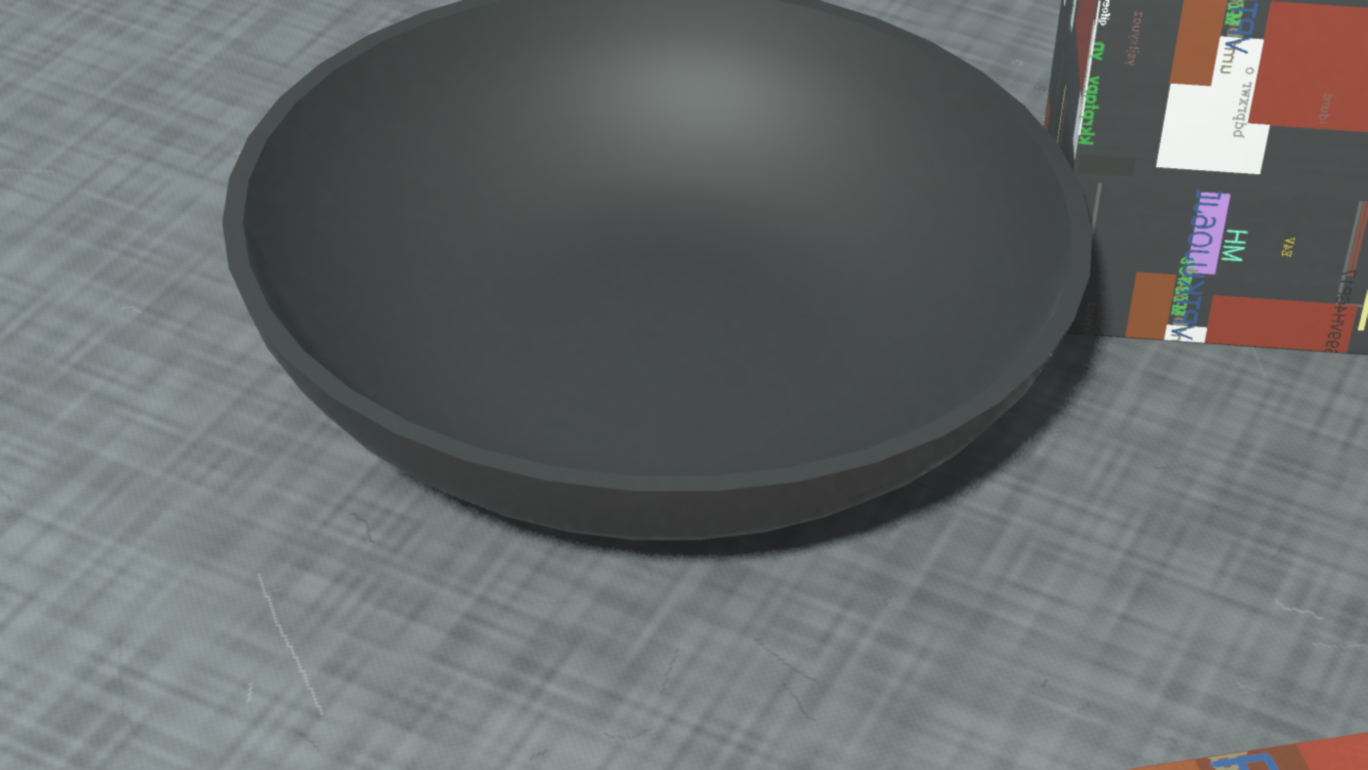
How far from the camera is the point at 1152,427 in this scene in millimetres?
436

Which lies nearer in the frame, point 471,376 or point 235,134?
point 471,376

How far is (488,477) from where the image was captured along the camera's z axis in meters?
0.376

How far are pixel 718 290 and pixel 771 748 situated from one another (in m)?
0.096

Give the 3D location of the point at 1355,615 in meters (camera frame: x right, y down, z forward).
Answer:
(0.096, 0.033, 0.405)

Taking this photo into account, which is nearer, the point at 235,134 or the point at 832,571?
the point at 832,571

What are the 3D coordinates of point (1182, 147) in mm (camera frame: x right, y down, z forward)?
(76, -36, 428)

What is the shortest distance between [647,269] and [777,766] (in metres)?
0.106

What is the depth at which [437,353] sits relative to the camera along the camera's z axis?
437 mm

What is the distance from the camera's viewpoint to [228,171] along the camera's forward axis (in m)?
0.479

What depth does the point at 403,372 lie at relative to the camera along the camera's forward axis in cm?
42.9

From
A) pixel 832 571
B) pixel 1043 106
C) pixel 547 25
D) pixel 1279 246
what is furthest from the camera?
pixel 1043 106

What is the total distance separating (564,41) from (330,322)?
0.071 m

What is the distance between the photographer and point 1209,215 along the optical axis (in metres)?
0.436

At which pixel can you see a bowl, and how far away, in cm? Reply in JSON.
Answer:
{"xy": [657, 256], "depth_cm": 45.8}

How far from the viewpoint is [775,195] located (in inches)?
18.33

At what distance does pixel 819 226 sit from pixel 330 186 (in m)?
0.080

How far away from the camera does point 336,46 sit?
51.0 centimetres
